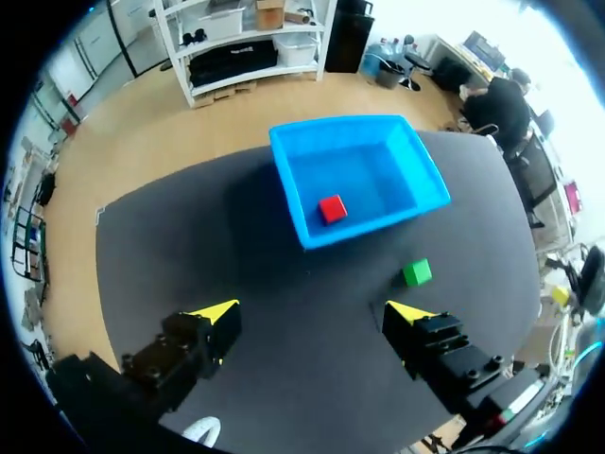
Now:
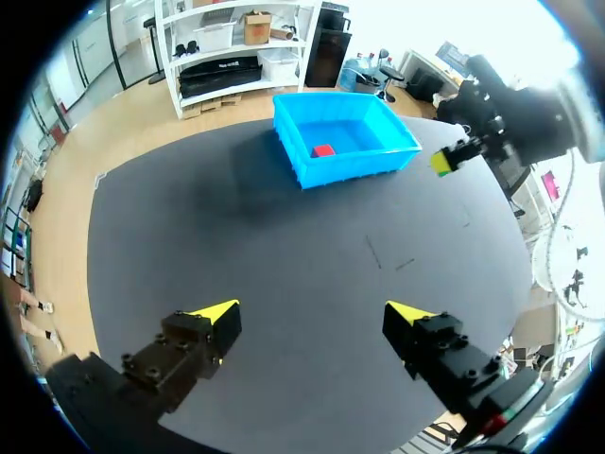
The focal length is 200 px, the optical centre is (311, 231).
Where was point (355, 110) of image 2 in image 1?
[376, 135]
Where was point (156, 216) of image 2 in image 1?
[158, 268]
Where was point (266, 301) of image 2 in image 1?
[266, 360]
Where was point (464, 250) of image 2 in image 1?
[472, 302]
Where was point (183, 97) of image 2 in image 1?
[194, 86]
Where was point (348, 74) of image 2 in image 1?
[371, 60]
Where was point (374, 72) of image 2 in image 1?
[399, 59]
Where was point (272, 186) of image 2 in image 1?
[273, 245]
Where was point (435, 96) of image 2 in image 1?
[462, 87]
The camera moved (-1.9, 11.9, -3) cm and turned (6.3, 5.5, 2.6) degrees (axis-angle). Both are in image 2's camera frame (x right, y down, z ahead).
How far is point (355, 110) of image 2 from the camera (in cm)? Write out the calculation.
Match in image 1: (376, 135)
Lens distortion: too large to triangulate
Depth ≈ 36.0 cm
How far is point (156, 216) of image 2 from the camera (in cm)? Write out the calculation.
Match in image 1: (158, 268)
Lens distortion: too large to triangulate
Depth ≈ 24.1 cm
